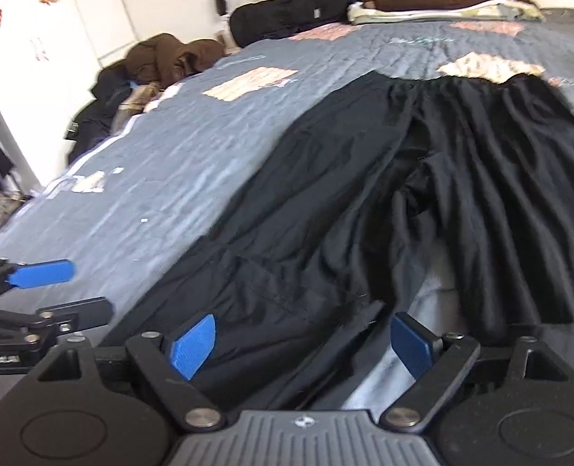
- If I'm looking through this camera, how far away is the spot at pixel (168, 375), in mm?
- 71 mm
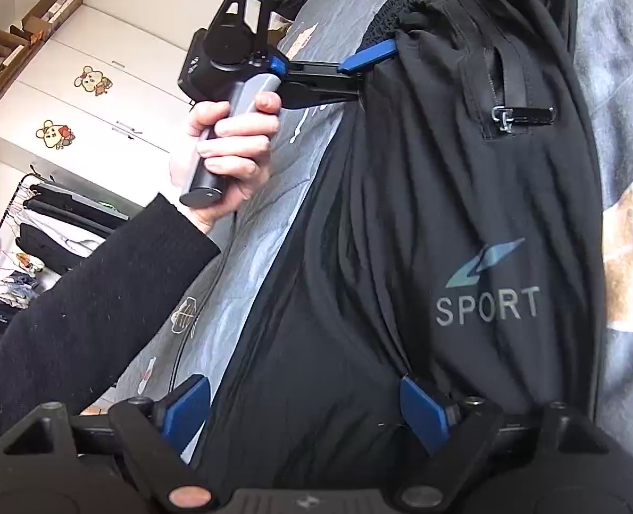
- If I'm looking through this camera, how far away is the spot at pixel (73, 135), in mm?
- 1955 mm
